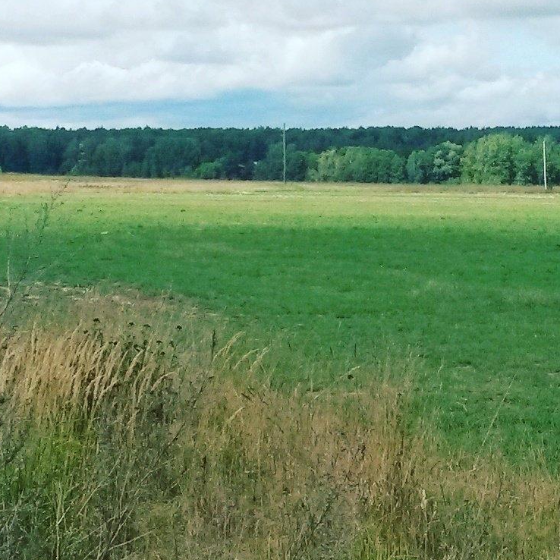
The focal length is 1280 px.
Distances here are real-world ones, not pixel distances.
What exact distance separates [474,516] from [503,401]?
5564 mm

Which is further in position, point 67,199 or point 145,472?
point 67,199

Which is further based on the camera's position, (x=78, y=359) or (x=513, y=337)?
(x=513, y=337)

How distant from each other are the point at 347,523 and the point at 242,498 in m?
1.06

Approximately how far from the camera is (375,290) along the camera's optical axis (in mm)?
27276

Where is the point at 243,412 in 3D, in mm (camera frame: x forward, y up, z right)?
(9987, -1020, -273)

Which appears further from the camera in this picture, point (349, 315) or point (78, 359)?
point (349, 315)

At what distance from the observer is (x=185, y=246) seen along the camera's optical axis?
133 feet

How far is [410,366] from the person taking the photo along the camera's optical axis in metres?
13.8

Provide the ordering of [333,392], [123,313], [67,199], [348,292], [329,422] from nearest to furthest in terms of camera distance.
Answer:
[329,422] → [333,392] → [123,313] → [348,292] → [67,199]

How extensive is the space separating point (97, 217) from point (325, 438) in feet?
163

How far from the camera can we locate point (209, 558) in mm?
6280

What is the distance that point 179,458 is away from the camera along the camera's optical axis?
8853 millimetres

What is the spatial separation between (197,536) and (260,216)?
183 feet

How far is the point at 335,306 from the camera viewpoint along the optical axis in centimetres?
2431

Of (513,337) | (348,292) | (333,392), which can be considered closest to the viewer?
(333,392)

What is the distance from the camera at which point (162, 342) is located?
1159 centimetres

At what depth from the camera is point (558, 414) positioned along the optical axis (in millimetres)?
13895

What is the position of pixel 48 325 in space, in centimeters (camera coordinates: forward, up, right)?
(1261, -43, -218)

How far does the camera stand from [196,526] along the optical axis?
23.2 ft

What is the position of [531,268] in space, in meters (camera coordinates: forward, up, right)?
(33.00, 0.30, 6.59)

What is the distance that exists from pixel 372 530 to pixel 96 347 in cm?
375

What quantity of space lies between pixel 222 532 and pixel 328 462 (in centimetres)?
138
